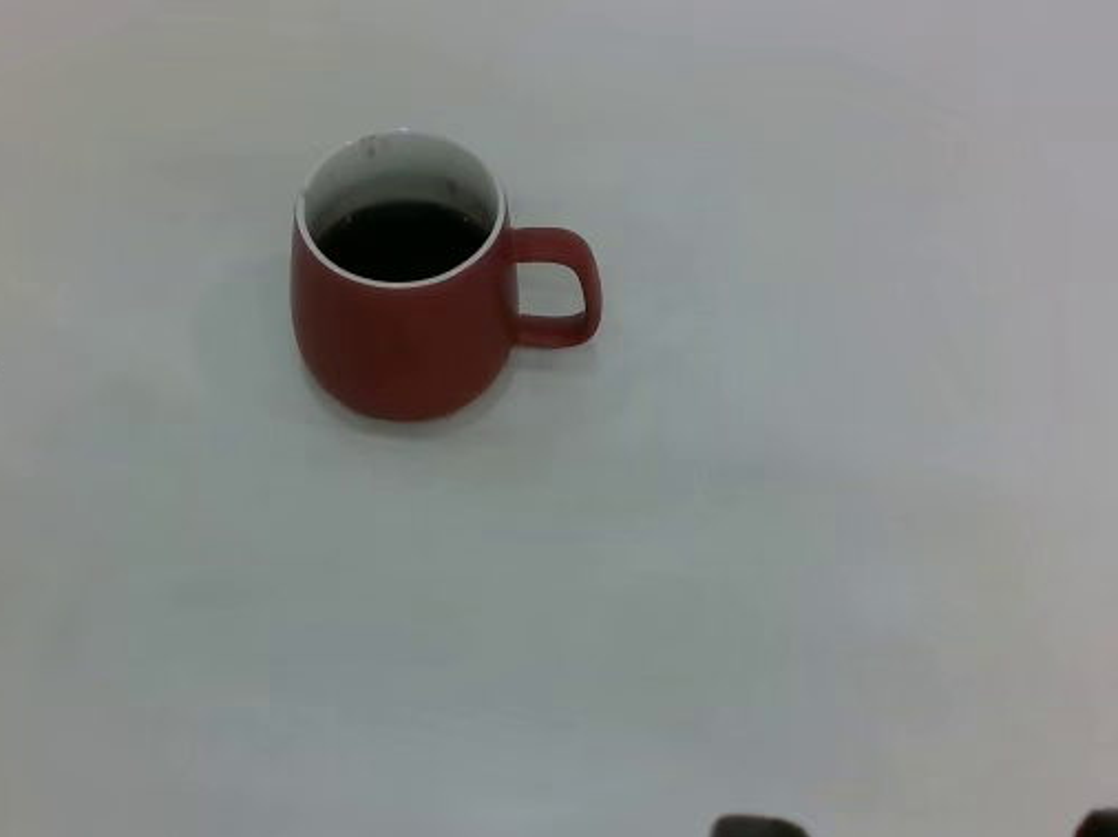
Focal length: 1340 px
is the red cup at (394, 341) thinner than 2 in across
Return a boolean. False
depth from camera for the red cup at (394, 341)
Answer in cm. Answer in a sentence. From where the picture was taken, the red cup at (394, 341) is about 51.5 cm away.
